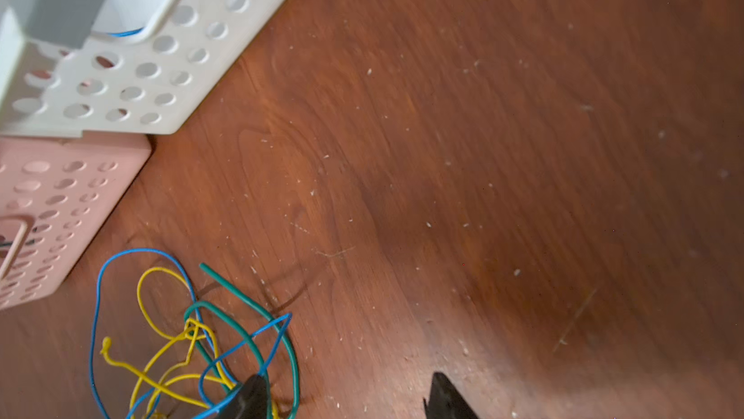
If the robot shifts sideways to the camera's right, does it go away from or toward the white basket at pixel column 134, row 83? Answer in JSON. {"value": "away from"}
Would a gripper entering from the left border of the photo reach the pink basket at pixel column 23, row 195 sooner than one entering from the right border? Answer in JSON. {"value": "yes"}
